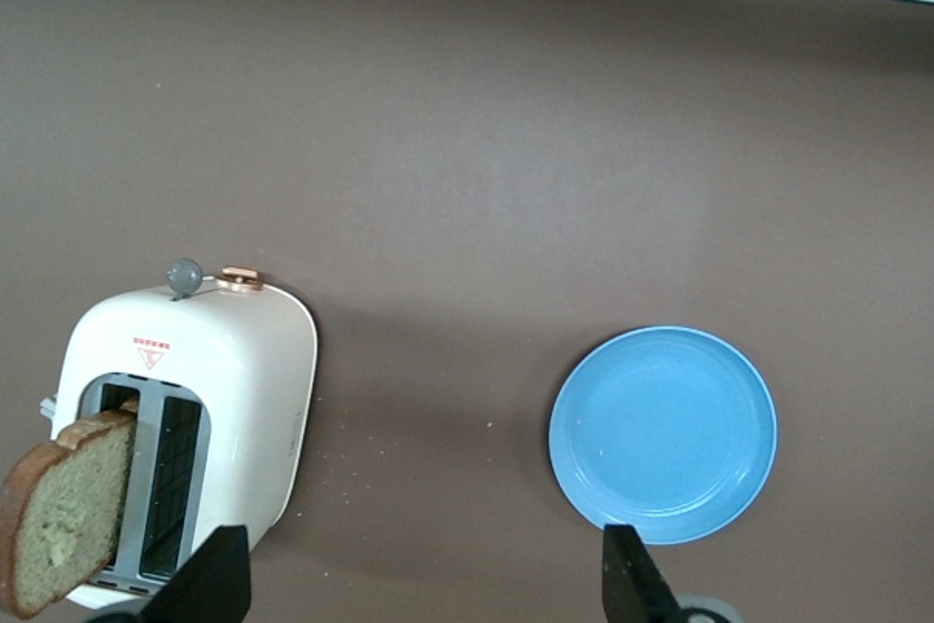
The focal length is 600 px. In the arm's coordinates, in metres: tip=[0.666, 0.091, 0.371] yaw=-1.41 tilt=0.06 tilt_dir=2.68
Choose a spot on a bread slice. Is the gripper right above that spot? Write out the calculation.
Bread slice: at (53, 514)
Where the gripper would land: (468, 323)
Offset right in the image ~ -0.234 m
Offset up in the image ~ -0.073 m
Image right, in the arm's axes = (cos(yaw), sin(yaw)) = (cos(-1.41), sin(-1.41)) = (0.160, -0.987)
Image up, in the arm's axes = (-sin(yaw), cos(yaw)) = (0.987, 0.160)
Move = offset right * image right + offset up * image up = -0.234 * (0.160, -0.987) + (-0.073) * (0.987, 0.160) = (-0.109, 0.219) m
Target = tip + move = (0.666, 0.091) + (-0.109, 0.219) = (0.557, 0.310) m
Length of the move = sqrt((-0.109)**2 + 0.219**2) = 0.245 m
Lined up (within 0.02 m)? 0.245 >= 0.02, so no
